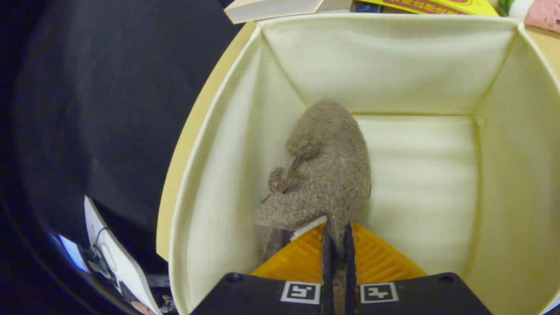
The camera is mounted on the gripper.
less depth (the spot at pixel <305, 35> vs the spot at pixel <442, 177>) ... spot at pixel <305, 35>
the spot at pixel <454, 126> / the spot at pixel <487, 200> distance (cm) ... 9.9
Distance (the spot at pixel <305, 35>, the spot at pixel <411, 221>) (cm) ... 19.7
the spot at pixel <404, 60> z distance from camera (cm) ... 12.1
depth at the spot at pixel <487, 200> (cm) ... 12.7
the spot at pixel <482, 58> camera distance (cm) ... 8.6
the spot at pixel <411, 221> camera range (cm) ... 16.7
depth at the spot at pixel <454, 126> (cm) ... 17.4
